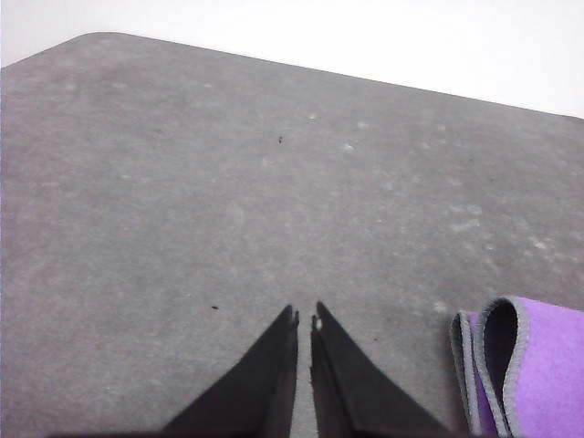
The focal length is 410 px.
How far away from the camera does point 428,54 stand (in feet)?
2.235

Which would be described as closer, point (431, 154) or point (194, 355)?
point (194, 355)

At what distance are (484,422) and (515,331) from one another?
0.052 metres

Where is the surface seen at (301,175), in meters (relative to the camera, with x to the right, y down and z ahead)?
(-0.002, -0.042, 0.409)

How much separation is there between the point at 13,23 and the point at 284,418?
33.98 inches

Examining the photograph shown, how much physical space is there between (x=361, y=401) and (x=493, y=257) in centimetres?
31.0

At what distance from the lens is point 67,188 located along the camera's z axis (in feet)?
1.096

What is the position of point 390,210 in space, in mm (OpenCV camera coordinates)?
(80, -7, 384)

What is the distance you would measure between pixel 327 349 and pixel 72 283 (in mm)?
220

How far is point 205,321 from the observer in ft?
0.820

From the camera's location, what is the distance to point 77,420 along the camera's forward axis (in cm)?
19.3

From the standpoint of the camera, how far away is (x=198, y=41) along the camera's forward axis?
698mm

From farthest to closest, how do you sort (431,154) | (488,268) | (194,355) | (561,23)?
(561,23)
(431,154)
(488,268)
(194,355)

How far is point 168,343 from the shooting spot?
234 mm

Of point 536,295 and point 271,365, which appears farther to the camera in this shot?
point 536,295

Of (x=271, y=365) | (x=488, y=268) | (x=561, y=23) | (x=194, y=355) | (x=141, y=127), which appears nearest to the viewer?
(x=271, y=365)

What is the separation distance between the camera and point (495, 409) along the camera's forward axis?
0.696 feet

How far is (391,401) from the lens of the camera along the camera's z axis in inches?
3.01

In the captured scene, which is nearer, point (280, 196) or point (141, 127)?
point (280, 196)

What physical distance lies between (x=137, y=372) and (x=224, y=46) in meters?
0.608

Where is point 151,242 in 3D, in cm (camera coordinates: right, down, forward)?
(-10.9, 1.7, 29.8)

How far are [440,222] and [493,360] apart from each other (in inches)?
6.56

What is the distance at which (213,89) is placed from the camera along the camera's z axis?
21.95 inches
